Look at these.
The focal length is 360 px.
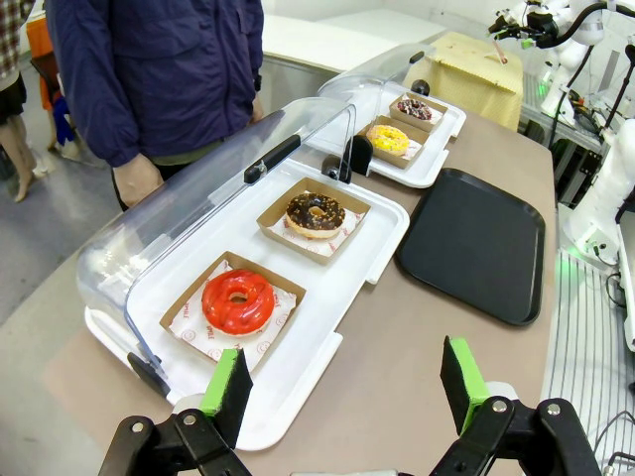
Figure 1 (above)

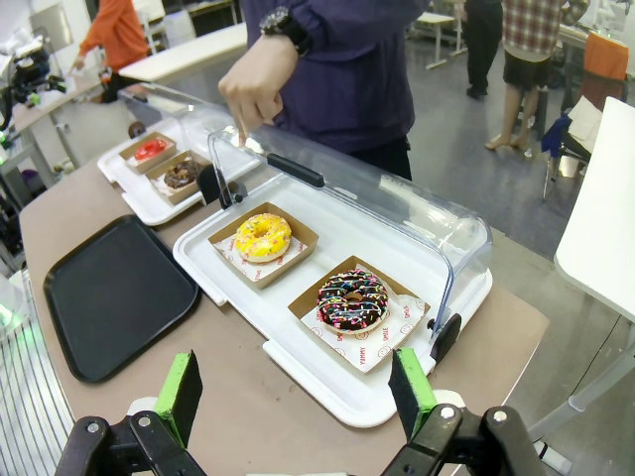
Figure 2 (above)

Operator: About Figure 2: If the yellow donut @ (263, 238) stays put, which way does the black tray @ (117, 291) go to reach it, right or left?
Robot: Right
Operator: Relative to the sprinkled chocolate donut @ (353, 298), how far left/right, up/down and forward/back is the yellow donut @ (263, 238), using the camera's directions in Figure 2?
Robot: 13.3 centimetres to the left; 7.9 centimetres up; 10.0 centimetres forward
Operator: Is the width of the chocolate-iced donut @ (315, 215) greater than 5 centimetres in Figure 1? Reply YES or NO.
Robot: YES
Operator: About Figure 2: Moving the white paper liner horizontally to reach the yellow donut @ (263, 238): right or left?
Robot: Left
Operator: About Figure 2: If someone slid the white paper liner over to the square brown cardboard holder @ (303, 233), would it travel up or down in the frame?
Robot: Up
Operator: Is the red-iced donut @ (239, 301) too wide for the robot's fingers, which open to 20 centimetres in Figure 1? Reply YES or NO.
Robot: NO
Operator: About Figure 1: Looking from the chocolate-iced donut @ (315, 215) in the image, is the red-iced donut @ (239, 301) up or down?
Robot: Down
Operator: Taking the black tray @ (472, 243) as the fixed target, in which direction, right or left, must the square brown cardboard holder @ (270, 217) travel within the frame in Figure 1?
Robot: Right
